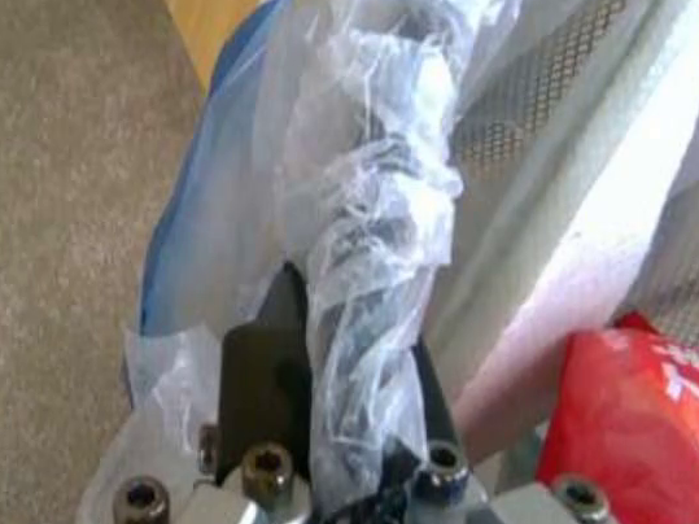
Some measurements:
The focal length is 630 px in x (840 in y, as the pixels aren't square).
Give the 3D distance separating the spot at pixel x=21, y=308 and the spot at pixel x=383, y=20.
About 36.0 centimeters
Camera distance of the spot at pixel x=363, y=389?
About 9.8 centimeters
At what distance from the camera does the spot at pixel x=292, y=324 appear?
About 11.3 centimeters
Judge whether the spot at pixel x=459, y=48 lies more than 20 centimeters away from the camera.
No
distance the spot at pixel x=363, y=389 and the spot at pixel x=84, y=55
About 45.2 centimeters
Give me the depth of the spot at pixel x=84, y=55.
About 47.6 centimeters
